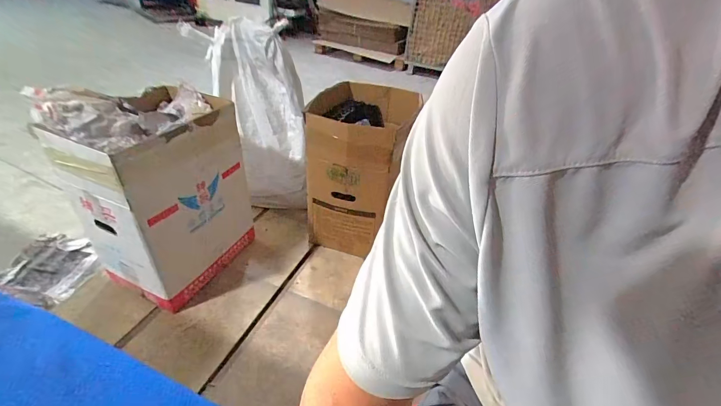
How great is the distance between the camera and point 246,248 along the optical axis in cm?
125.9

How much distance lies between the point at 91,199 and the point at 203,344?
48.8cm

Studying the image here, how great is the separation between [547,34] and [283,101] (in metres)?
1.35

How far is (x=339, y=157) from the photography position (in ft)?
3.56

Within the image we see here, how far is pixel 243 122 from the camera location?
53.99 inches

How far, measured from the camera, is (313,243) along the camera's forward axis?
1362mm

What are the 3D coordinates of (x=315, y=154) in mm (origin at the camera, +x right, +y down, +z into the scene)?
(-144, -157, 1116)

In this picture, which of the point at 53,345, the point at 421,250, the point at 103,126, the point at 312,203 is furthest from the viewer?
the point at 312,203

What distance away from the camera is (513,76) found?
0.15 metres

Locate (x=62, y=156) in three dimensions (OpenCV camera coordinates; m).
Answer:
(-0.700, -0.109, 0.815)

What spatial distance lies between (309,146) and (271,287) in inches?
18.93

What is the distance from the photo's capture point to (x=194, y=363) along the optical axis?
3.133 ft

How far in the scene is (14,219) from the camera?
1.47 m

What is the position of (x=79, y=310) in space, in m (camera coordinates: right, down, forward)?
(-0.820, 0.312, 1.012)

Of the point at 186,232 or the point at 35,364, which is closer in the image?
the point at 35,364

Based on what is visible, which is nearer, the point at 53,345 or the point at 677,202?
the point at 677,202

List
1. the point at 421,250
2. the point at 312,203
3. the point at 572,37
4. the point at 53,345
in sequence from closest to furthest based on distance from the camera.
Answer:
the point at 572,37
the point at 421,250
the point at 53,345
the point at 312,203

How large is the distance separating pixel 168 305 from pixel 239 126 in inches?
26.91

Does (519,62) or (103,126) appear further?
(103,126)

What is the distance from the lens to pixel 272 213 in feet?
4.67

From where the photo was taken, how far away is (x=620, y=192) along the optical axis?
0.16 meters

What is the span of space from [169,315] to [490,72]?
113.1 centimetres

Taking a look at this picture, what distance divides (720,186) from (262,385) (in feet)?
3.20
